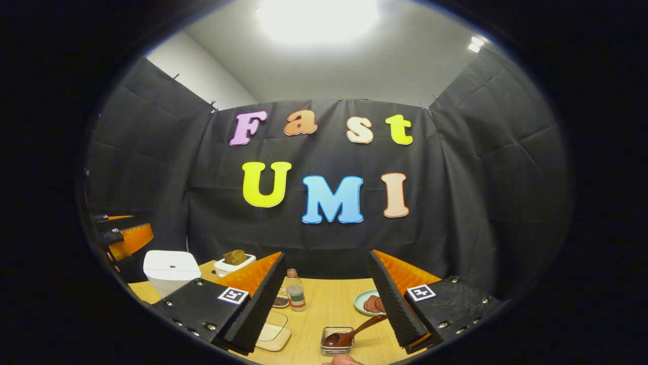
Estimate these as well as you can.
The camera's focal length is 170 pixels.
<question>Compared with the spot at pixel (283, 65), is the toaster at (234, 263) farther from the camera? Return a boolean.</question>
<answer>false</answer>
<question>Find the depth of the small bottle at (295, 289). Report lengths in centimeters.</question>
<answer>41.9 cm</answer>
<question>How much distance separates the camera from the spot at pixel (248, 87) in centimeters?</question>
<answer>210.9 cm</answer>
<question>Is the spot at pixel (318, 81) farther from the camera than the spot at pixel (274, 147), or is it the other way around?</question>
<answer>the spot at pixel (318, 81)</answer>
